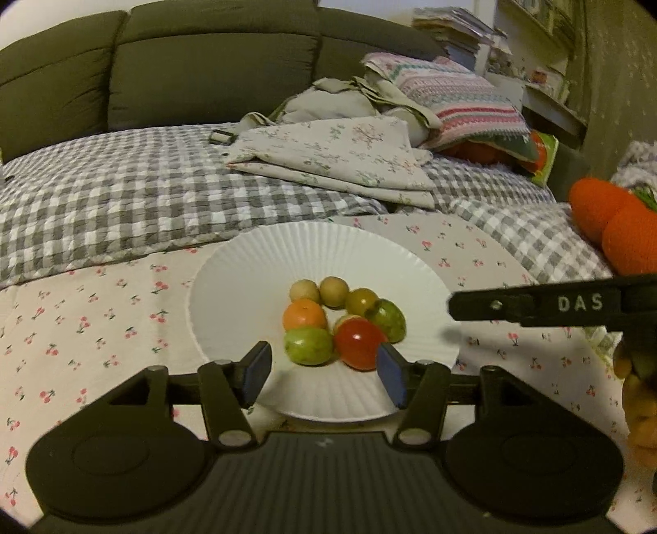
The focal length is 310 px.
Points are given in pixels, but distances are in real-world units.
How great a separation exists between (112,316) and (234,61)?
72.6 cm

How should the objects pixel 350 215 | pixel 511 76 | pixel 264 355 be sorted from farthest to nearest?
pixel 511 76, pixel 350 215, pixel 264 355

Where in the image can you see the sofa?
(205,66)

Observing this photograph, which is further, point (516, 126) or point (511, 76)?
point (511, 76)

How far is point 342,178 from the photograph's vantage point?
0.407 meters

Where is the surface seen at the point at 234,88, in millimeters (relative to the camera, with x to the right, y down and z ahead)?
(-232, -484, 660)

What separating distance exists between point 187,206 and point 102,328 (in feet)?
0.552

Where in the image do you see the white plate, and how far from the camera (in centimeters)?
[254, 266], 27.1 centimeters

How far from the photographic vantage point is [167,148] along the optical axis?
0.452 m

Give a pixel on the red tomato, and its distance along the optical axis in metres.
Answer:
[358,343], 0.196 metres

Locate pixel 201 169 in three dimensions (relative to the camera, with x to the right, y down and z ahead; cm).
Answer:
(-16.4, -14.2, 36.8)

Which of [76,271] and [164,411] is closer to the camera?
[164,411]

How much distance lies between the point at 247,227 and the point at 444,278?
0.229m

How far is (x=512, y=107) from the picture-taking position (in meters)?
0.547

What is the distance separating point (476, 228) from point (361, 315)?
0.819 ft

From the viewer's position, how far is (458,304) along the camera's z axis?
0.172 metres

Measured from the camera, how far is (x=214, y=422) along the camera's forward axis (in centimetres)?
6.4

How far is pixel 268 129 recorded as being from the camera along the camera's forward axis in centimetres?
51.6

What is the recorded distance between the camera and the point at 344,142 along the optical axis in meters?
0.505

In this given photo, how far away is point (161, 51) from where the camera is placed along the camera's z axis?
22.13 inches
